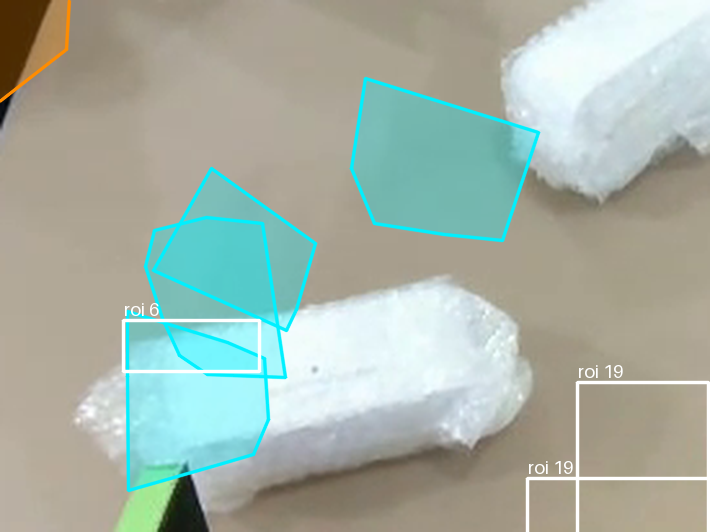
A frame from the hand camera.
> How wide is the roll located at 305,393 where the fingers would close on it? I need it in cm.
7.2 cm
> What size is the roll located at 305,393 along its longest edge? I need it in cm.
17.5 cm
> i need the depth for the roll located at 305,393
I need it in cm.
37.1 cm
